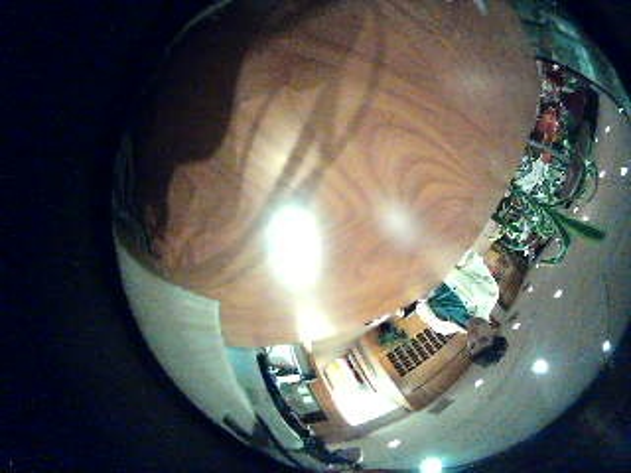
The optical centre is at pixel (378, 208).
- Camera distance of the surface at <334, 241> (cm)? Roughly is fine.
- approximately 9cm
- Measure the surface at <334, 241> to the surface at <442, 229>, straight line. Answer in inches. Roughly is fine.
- approximately 5in
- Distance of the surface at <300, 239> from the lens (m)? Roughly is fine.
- approximately 0.08m
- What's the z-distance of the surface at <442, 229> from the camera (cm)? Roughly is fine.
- approximately 16cm
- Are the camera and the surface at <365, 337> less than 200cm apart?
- no
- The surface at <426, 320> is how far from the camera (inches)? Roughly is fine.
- approximately 29in
